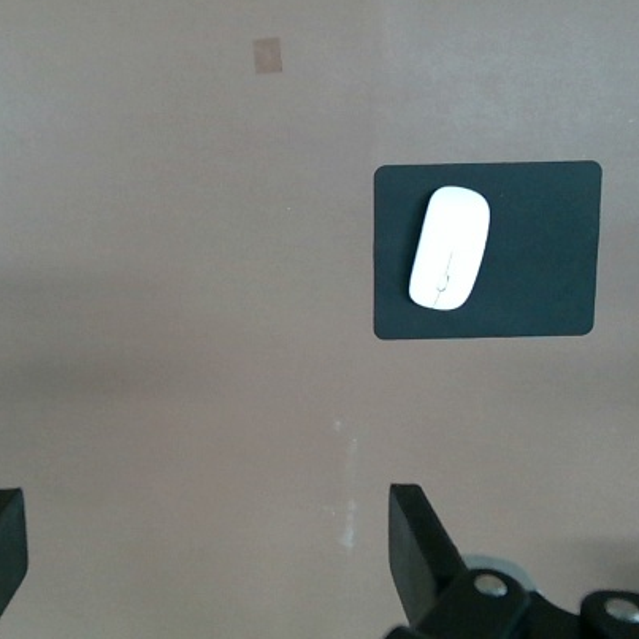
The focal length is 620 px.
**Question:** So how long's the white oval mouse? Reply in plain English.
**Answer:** Probably 11.2 centimetres.

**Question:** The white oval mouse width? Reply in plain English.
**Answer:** Around 5.9 centimetres across.

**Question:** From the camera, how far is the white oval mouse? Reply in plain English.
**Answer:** Approximately 55.5 centimetres.

